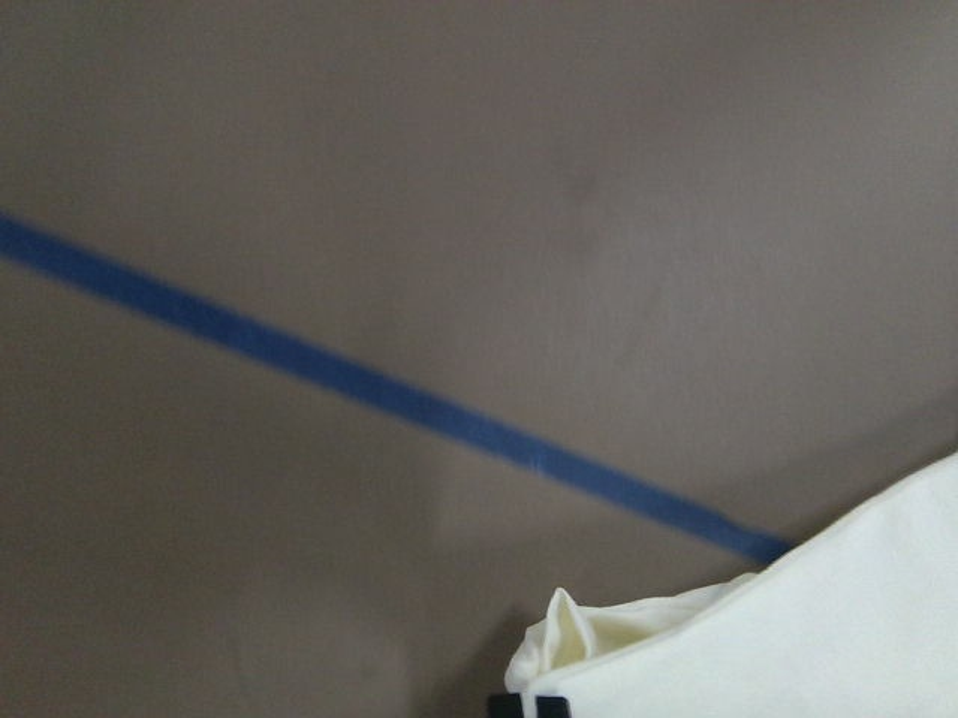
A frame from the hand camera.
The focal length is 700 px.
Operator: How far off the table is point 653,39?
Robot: About 0.000m.
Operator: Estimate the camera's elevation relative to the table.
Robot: About 0.192m.
